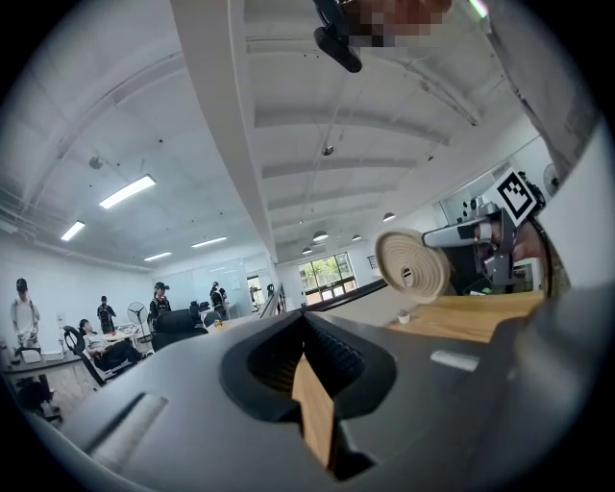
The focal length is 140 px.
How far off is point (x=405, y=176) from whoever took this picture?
Maybe 4945mm.
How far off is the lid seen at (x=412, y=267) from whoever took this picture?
Maybe 244mm.
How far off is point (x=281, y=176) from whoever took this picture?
Maybe 3589mm.
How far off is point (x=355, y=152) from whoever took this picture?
Maybe 3456mm.
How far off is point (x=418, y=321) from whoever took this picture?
Maybe 675mm.
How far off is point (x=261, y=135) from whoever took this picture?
Maybe 2298mm.
